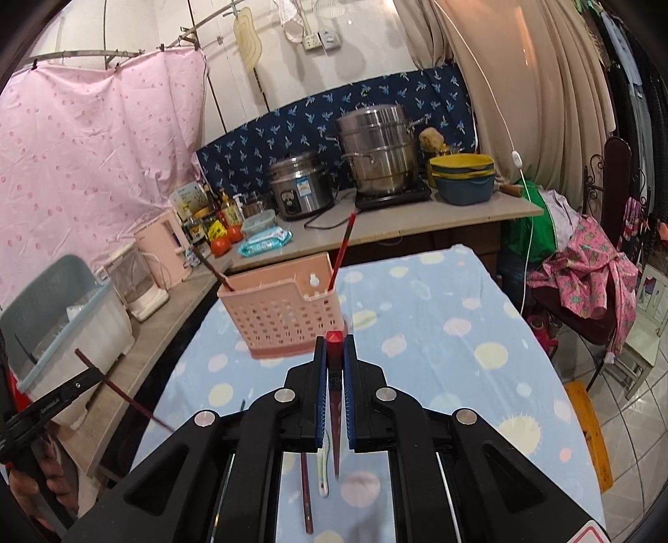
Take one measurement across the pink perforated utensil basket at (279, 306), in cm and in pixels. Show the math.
Real span ~ 16.2 cm
Edge pixels: (271, 265), (293, 355)
Span in pixels = sqrt((293 - 271)**2 + (355 - 265)**2) = 93 px
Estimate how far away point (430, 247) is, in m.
0.856
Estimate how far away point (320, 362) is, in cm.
9.6
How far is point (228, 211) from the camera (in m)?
1.167
